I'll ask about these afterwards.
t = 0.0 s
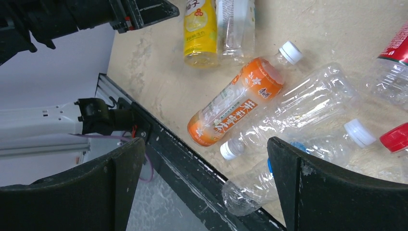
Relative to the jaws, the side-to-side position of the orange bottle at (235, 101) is 4.4 centimetres to the right.
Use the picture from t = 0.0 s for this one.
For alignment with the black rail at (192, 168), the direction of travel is left.
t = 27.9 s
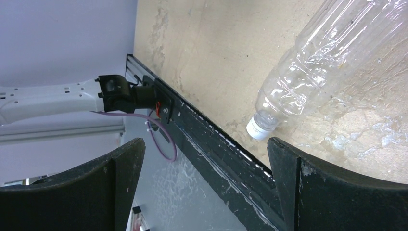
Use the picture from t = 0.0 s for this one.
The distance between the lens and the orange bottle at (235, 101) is 31.1 centimetres.
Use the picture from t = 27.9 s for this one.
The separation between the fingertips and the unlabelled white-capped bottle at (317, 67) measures 12.3 centimetres.
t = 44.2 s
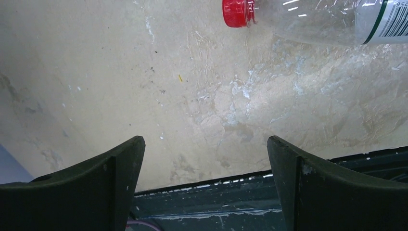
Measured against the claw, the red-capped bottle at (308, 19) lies right.
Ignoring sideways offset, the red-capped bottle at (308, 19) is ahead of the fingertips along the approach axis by 10.1 centimetres.
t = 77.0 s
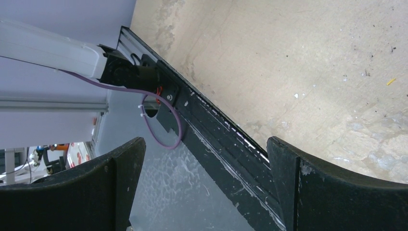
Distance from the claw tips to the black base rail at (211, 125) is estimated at 25.8 centimetres.
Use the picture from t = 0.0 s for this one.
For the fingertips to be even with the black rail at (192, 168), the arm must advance 11.7 centimetres.
